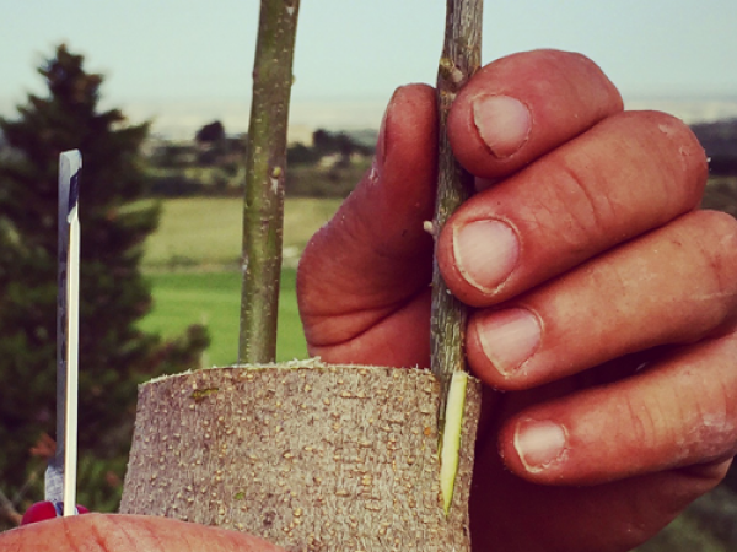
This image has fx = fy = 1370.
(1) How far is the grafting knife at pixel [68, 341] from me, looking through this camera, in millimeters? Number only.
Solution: 259
